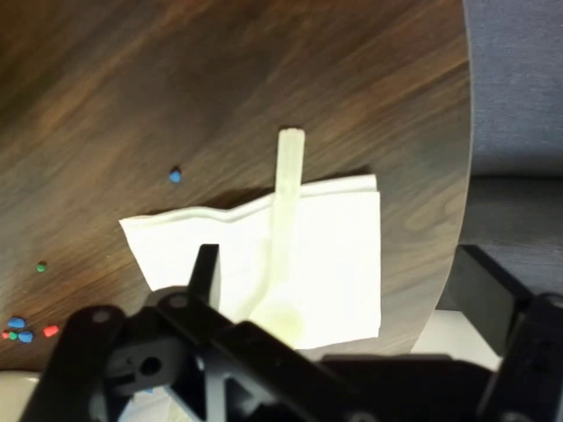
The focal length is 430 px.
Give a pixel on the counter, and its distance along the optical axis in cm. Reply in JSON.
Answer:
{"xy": [403, 88], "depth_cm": 17.3}

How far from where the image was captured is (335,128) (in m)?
0.182

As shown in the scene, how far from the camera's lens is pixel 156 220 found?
0.203 meters

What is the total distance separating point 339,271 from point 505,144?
36.03 inches

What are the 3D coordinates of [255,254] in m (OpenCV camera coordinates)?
(-0.013, 0.022, 0.221)

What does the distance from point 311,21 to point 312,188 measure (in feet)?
0.239

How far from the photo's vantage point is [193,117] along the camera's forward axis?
0.172m

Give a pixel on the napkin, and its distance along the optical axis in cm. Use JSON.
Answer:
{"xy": [342, 258], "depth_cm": 22.6}

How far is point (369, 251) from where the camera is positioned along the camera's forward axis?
8.81 inches

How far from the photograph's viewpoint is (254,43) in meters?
0.156

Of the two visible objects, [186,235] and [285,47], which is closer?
[285,47]

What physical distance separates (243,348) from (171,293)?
3.4 centimetres

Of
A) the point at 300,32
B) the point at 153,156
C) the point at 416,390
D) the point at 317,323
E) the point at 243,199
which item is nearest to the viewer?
the point at 416,390

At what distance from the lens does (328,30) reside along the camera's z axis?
0.511 ft

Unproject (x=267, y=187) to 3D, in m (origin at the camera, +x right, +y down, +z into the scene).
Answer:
(-0.007, -0.011, 0.198)

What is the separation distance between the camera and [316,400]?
73 millimetres

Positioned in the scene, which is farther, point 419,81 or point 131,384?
point 419,81

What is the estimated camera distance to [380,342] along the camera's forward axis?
0.947 feet
